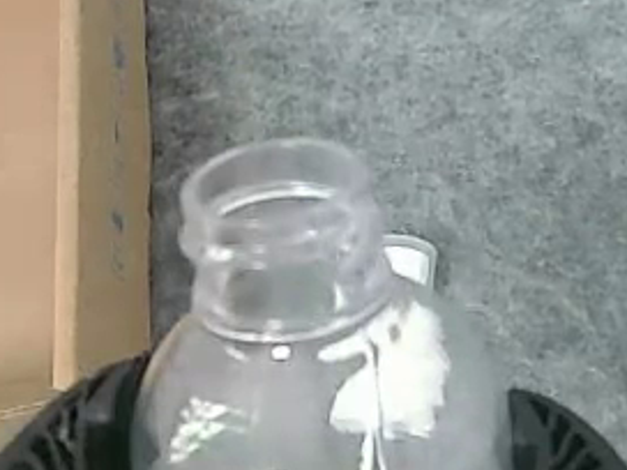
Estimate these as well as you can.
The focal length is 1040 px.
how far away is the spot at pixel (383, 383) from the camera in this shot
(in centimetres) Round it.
About 12 centimetres.
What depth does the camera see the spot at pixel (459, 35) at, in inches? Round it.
About 12 inches.
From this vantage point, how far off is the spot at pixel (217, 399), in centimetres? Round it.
About 12 centimetres.
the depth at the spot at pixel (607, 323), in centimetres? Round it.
About 26 centimetres.
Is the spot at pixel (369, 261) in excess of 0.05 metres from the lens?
Yes.
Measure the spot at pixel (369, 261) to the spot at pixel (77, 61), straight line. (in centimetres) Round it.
About 15 centimetres.
